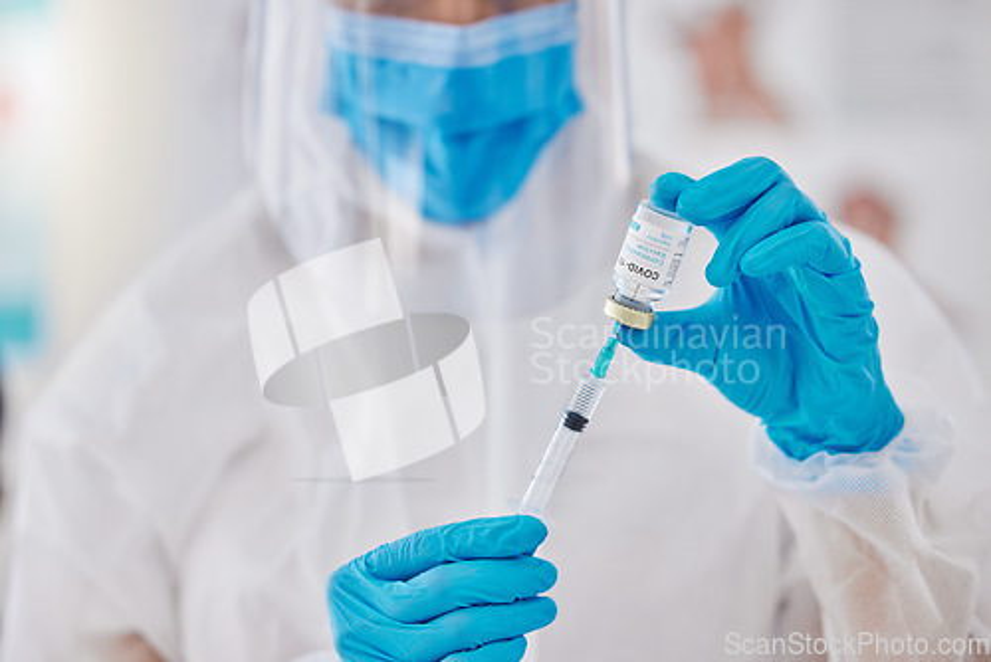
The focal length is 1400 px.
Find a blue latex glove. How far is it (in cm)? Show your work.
Pixel: (775, 314)
Edge pixels: (704, 179), (847, 448)
Size in pixels = √((847 − 704)² + (448 − 179)²) = 305 px
True size ≈ 12.6 cm
Distance = focal length × true size ÷ size in pixels = 1400 × 12.6 ÷ 305 = 57.8 cm
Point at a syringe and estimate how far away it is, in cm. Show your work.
Pixel: (569, 431)
Edge pixels: (528, 514), (619, 326)
Size in pixels = √((619 − 528)² + (514 − 326)²) = 209 px
True size ≈ 8.8 cm
Distance = focal length × true size ÷ size in pixels = 1400 × 8.8 ÷ 209 = 58.9 cm
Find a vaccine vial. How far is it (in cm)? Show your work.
Pixel: (647, 264)
Edge pixels: (627, 324), (664, 211)
Size in pixels = √((664 − 627)² + (324 − 211)²) = 119 px
True size ≈ 4.6 cm
Distance = focal length × true size ÷ size in pixels = 1400 × 4.6 ÷ 119 = 54.1 cm
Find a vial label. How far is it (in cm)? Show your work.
Pixel: (651, 254)
Edge pixels: (625, 280), (686, 234)
Size in pixels = √((686 − 625)² + (280 − 234)²) = 76 px
True size ≈ 2.9 cm
Distance = focal length × true size ÷ size in pixels = 1400 × 2.9 ÷ 76 = 53.4 cm
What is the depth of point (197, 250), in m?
0.771
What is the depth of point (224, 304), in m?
0.752
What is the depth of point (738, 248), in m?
0.549
